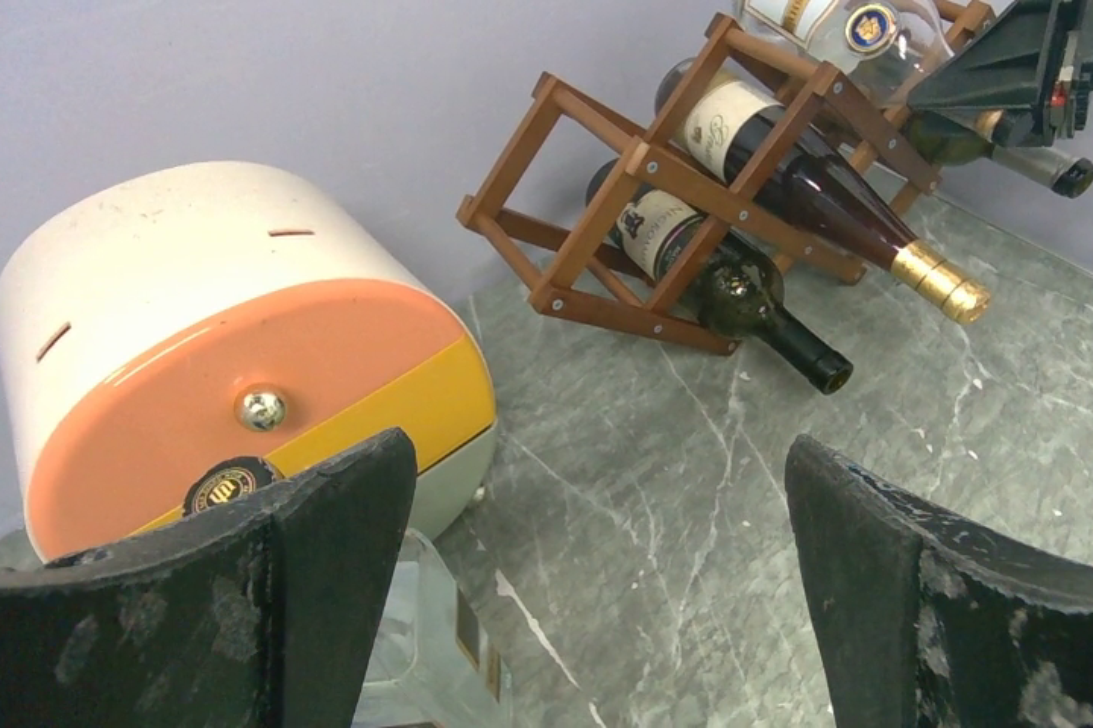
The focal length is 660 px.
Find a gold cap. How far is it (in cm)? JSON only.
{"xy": [932, 276], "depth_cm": 43.4}
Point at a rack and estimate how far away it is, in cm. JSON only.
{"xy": [822, 97], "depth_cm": 44.4}
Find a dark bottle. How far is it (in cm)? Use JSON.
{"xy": [732, 296], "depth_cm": 50.1}
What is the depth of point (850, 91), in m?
0.451
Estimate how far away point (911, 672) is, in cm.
8.5
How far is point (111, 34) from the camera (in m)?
0.388
